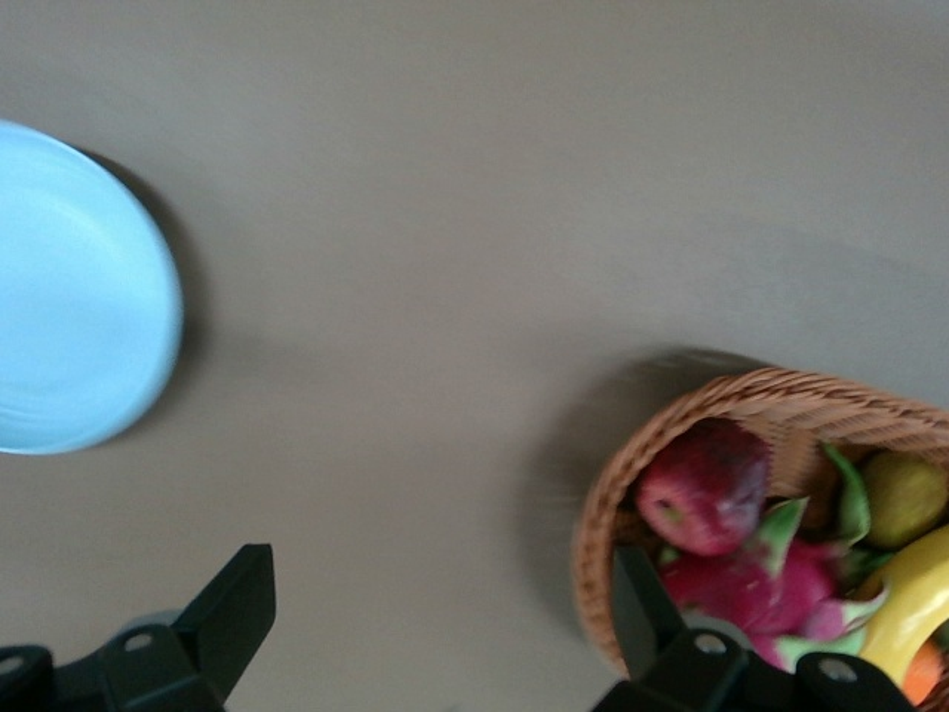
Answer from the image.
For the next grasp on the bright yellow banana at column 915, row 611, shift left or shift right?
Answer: Right, as far as I can tell.
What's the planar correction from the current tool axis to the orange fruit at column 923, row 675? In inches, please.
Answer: The in-plane displacement from the gripper axis to the orange fruit at column 923, row 675 amounts to 12.1 inches to the right and 6.5 inches down.
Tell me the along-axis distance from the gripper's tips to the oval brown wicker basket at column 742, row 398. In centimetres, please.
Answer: 18.1 centimetres in the pointing direction.
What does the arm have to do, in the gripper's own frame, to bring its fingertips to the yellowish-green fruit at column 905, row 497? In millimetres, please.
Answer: In the end effector's own frame, reaching the yellowish-green fruit at column 905, row 497 takes a move of 291 millimetres to the right, 46 millimetres down and 209 millimetres forward.
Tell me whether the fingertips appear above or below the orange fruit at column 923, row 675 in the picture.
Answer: The fingertips appear above the orange fruit at column 923, row 675 in the picture.
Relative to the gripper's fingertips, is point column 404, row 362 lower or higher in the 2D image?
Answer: In the 2D image, point column 404, row 362 appears higher than the gripper's fingertips.
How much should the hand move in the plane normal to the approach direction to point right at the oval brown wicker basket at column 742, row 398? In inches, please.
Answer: To center the oval brown wicker basket at column 742, row 398 on the tool axis, the gripper moves 6.6 inches to the right and 1.0 inches up.
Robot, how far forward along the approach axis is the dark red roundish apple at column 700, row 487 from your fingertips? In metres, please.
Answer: The dark red roundish apple at column 700, row 487 is 0.167 metres ahead.
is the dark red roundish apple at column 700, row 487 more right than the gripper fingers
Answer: Yes.
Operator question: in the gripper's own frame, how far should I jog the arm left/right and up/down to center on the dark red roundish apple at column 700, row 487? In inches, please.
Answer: In the gripper's own frame, pointing the fingers straight at the dark red roundish apple at column 700, row 487 calls for a shift of 5.5 inches to the right and 1.0 inches down.
